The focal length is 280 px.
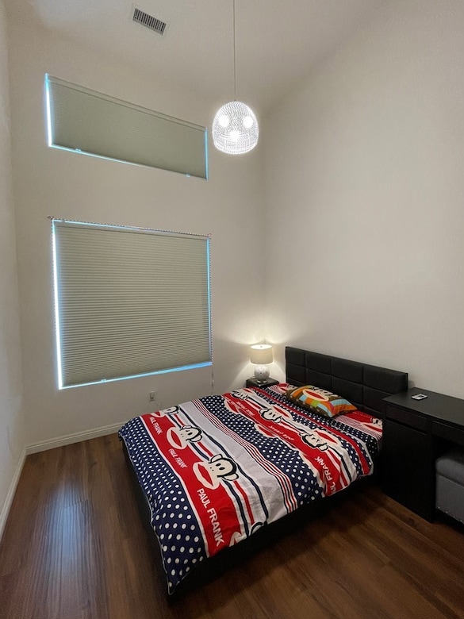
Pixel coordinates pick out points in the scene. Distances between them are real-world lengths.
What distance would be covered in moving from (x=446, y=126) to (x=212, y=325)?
116 inches

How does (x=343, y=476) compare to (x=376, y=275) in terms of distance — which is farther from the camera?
(x=376, y=275)

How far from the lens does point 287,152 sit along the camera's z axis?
11.5 feet

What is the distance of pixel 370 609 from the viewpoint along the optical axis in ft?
4.32

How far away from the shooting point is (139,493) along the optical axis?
1889 mm

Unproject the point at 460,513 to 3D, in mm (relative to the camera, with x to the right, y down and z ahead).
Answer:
(1383, 1230, 1667)

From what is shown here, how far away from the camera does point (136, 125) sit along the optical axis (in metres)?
3.19

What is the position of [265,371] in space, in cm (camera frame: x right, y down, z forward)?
(44, 80, 364)

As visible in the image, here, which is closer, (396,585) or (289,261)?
(396,585)

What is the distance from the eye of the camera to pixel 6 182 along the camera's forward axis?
94.3 inches

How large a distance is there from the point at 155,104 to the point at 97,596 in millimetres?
4214

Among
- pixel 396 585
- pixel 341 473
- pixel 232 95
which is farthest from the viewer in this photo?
pixel 232 95

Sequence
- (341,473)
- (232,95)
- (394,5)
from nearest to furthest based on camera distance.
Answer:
(341,473) → (394,5) → (232,95)

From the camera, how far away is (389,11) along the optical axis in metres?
2.30

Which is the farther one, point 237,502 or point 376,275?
point 376,275

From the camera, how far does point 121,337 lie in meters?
3.15

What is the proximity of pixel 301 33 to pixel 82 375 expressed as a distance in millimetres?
3997

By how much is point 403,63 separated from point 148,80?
102 inches

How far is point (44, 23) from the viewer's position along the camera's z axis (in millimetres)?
2577

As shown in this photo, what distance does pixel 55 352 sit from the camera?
2.83m

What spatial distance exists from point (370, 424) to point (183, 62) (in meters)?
4.02

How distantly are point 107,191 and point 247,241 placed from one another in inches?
71.1

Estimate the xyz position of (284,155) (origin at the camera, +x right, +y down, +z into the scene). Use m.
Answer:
(0.68, -1.98, 3.56)
